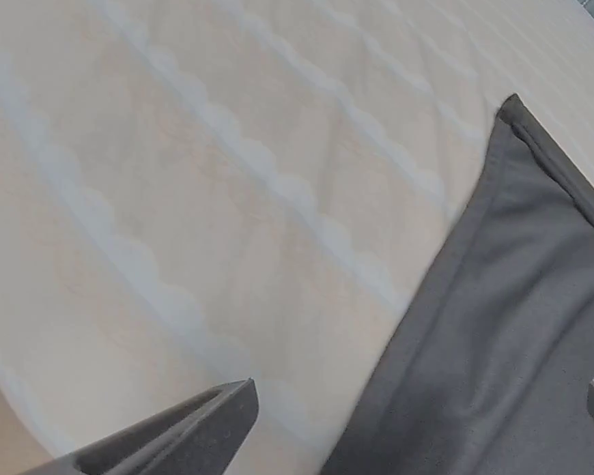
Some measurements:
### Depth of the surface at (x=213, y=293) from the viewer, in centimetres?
15.8cm.

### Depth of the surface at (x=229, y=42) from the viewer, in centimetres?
21.8cm.

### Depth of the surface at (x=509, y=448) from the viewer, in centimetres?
15.3cm.

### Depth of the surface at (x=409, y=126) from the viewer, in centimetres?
23.3cm.

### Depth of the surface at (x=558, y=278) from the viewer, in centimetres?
20.9cm.

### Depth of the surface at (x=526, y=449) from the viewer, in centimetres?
15.4cm.

